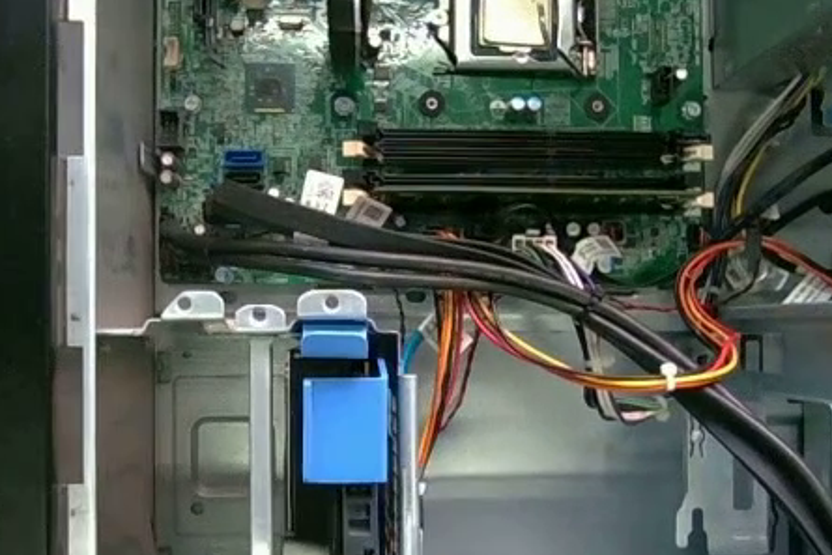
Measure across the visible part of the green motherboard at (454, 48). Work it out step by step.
True span ~ 24.6 cm
Opposite edges: (157, 48), (702, 48)
Span in the image = 702 - 157 = 545 px
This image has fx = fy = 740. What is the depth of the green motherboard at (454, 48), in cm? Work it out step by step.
Depth = focal length * true span / span in the image = 740 * 24.6 / 545 = 33.4 cm
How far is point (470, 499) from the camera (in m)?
0.343
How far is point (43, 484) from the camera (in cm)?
16.4
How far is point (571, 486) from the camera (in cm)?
34.7
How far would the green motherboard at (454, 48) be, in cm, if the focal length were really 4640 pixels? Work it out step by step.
Depth = focal length * true span / span in the image = 4640 * 24.6 / 545 = 209.4 cm
